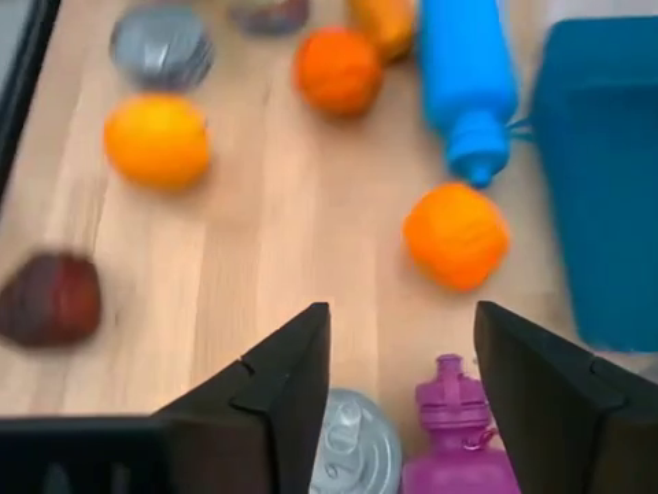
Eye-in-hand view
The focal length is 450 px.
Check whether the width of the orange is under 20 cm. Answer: Yes.
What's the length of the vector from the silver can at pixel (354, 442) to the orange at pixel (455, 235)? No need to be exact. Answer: Roughly 15 cm.
